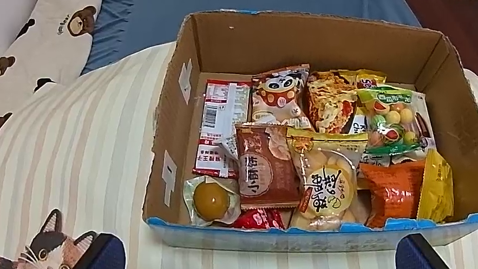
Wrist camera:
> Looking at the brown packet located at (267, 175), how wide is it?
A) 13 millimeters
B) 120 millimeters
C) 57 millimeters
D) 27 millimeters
C
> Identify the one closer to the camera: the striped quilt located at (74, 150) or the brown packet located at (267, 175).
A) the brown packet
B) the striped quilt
A
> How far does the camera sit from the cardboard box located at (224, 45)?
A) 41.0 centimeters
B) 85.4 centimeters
A
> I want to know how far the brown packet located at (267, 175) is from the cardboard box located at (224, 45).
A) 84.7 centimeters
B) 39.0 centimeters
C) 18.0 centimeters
C
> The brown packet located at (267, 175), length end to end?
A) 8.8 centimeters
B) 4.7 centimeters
A
